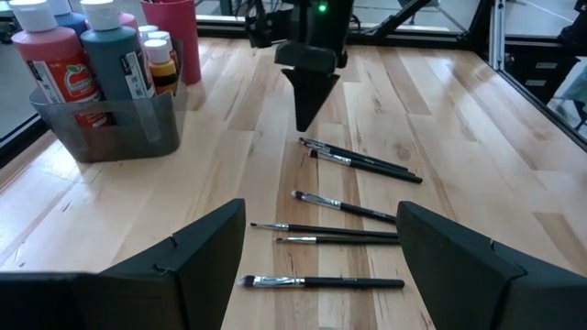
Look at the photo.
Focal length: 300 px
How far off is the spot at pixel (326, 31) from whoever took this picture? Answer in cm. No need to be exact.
32 cm.
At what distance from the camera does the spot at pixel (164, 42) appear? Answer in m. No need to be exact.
0.37 m.
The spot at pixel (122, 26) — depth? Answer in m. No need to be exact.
0.29 m.
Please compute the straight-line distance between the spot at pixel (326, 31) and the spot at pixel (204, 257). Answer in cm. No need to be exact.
30 cm.
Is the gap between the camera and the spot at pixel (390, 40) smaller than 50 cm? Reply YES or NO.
NO.
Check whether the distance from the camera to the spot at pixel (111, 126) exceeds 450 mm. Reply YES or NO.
NO.
